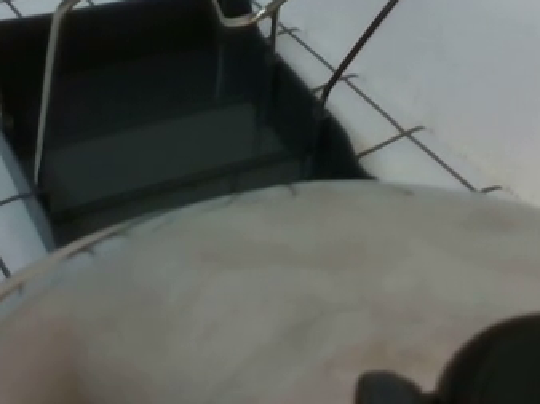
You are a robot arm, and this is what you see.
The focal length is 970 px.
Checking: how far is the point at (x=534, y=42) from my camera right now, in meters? ~0.372 m.
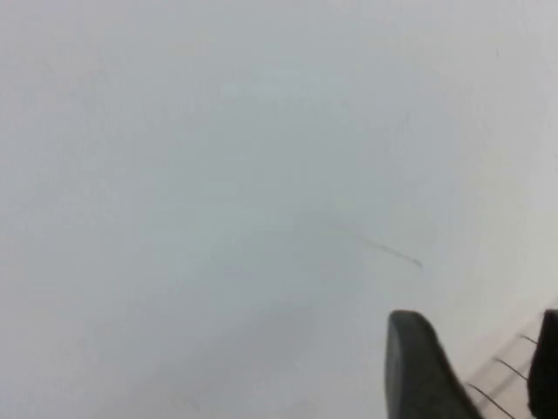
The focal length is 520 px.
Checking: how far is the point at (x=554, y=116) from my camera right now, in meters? ~0.460 m.
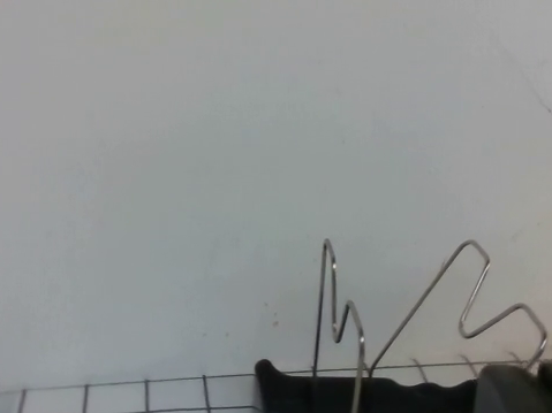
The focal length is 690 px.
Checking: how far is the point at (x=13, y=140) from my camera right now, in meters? ~0.500 m.
